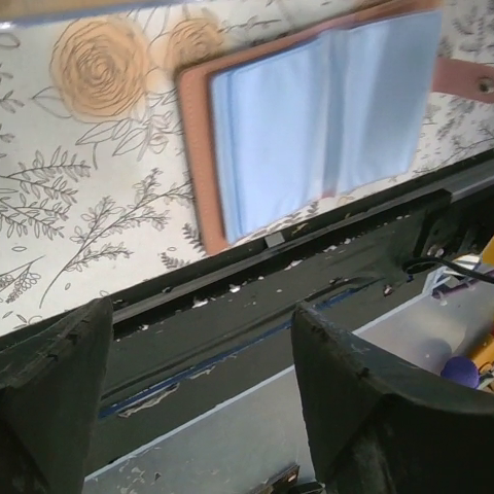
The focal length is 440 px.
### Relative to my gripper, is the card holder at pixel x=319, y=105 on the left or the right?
right

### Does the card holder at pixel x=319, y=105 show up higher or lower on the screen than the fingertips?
higher

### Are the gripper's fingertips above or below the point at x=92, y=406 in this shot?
above

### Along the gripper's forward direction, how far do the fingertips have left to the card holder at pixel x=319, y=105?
12.3 cm

